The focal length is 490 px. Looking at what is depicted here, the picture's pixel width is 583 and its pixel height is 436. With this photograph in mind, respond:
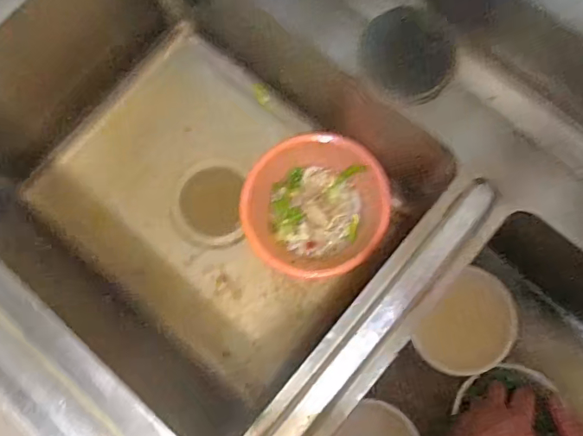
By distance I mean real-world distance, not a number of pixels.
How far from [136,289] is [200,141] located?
196 mm

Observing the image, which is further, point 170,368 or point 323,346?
point 170,368

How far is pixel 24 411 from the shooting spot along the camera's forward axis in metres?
0.379

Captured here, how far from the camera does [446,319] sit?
19.67 inches

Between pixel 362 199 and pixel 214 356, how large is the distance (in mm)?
247

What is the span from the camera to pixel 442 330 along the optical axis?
499 mm

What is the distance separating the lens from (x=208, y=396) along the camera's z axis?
55.4 cm

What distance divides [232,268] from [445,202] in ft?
0.933

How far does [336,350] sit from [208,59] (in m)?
0.412

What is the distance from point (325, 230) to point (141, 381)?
0.856 ft

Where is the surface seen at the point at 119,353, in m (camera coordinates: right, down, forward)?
(-0.185, 0.147, 0.548)

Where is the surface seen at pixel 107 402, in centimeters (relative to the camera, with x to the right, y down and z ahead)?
(-13.8, 13.9, 38.2)

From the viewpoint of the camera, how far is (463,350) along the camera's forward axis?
0.497m

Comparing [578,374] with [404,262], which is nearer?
[404,262]

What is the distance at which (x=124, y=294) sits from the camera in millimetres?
570

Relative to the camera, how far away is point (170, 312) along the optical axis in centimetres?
57.2

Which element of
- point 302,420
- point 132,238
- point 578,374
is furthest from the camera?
point 132,238

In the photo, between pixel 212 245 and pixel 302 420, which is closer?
pixel 302 420

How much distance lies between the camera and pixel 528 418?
1.529ft

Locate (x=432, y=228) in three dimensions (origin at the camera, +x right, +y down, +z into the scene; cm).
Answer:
(11.2, 0.8, 38.7)

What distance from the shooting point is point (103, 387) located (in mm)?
385

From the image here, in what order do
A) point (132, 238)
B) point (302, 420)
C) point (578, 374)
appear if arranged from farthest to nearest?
point (132, 238)
point (578, 374)
point (302, 420)

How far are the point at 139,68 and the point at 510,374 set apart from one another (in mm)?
561
